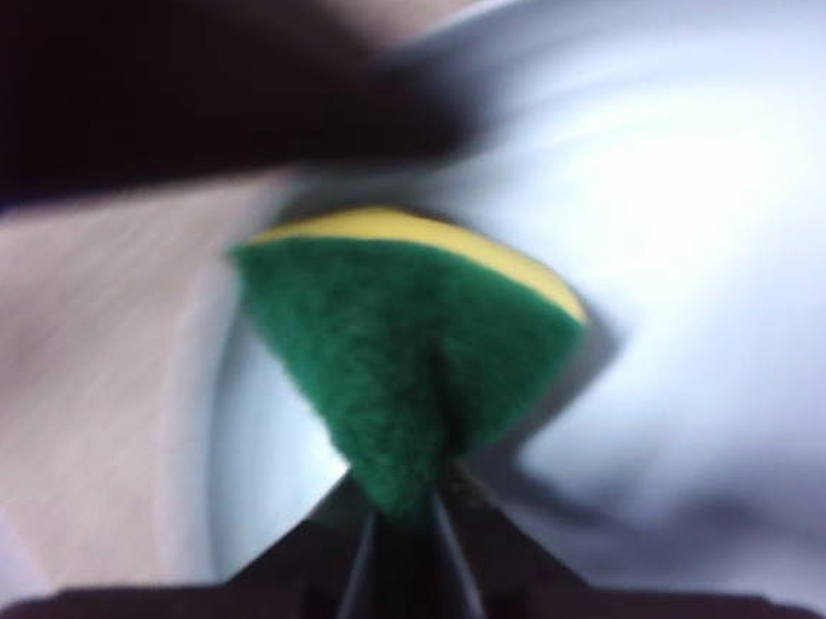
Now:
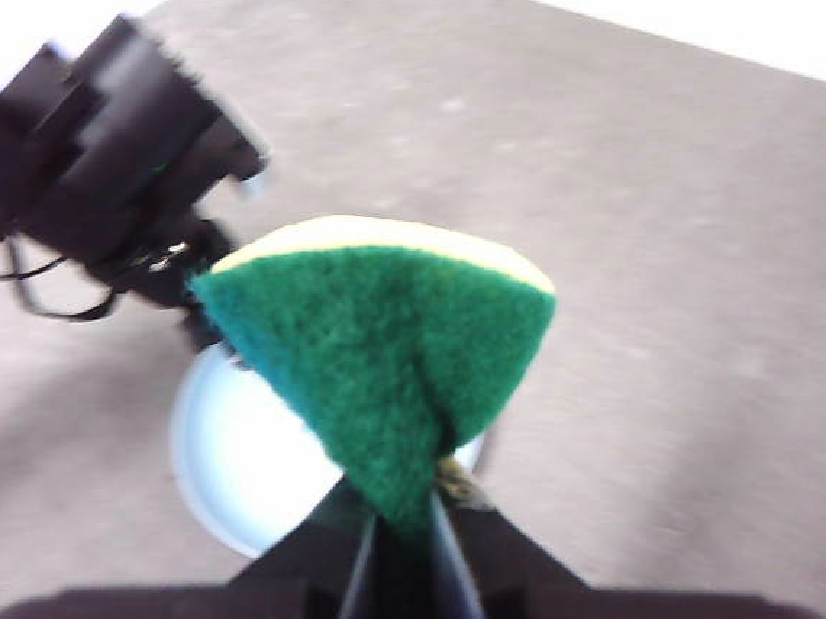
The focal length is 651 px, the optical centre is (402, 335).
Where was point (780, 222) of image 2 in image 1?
out of view
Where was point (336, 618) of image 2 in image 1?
on the gripper
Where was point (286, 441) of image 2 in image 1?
hidden
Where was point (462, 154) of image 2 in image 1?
out of view
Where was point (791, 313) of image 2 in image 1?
out of view
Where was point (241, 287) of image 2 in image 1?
moved
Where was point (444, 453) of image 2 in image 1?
on the gripper
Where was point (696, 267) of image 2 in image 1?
out of view
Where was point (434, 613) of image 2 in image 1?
on the gripper
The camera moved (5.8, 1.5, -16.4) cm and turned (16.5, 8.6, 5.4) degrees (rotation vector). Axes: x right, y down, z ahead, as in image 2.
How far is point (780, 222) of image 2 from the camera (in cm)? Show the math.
In image 1: out of view, so can't triangulate
Estimated depth ≈ 52.3 cm
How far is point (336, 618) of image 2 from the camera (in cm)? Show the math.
In image 1: it moves with the camera, so can't triangulate
Estimated depth ≈ 6.7 cm
